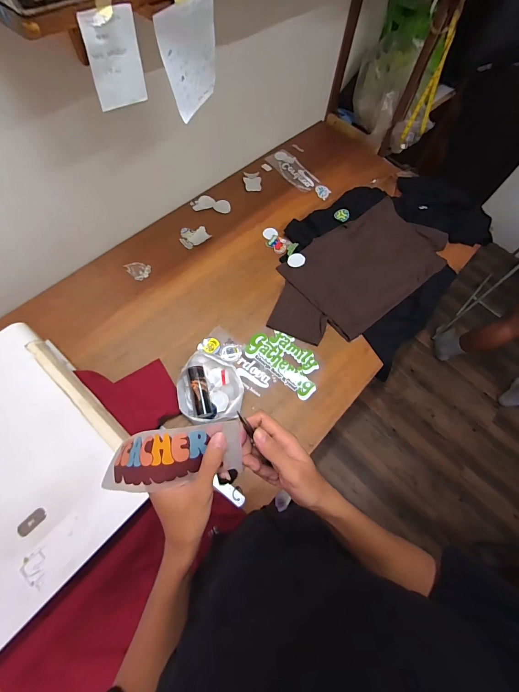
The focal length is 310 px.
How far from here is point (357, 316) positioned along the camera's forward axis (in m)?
0.983

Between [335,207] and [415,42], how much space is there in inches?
30.71

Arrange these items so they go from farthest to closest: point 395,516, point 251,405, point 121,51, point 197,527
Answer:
point 395,516 > point 251,405 > point 121,51 > point 197,527

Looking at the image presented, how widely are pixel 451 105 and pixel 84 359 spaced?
228.3 centimetres

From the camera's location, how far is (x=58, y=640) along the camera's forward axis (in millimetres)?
559

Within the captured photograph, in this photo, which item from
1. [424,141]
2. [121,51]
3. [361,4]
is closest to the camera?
[121,51]

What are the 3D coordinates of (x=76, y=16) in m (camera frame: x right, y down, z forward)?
(-0.225, -0.404, 0.378)

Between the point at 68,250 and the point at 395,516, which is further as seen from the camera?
the point at 395,516

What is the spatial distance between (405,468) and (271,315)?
4.055ft

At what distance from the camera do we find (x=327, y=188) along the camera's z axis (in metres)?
1.242

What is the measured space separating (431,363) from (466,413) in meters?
0.324

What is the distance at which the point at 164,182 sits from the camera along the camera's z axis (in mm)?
1038

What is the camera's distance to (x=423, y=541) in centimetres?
148.7

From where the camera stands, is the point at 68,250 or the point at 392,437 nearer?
the point at 68,250

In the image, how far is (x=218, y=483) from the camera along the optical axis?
2.502 feet

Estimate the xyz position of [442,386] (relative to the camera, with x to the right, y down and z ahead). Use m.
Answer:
(1.066, 0.233, 1.793)

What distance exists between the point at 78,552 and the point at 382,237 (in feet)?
3.902

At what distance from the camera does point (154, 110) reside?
87.6 centimetres

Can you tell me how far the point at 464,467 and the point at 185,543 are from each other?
1830 millimetres

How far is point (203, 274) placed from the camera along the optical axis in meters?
1.029

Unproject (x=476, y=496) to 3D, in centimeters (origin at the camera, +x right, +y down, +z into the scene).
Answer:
(112.1, 77.6, 159.2)

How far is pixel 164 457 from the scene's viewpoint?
0.313 metres

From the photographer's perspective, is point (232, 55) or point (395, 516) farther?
point (395, 516)
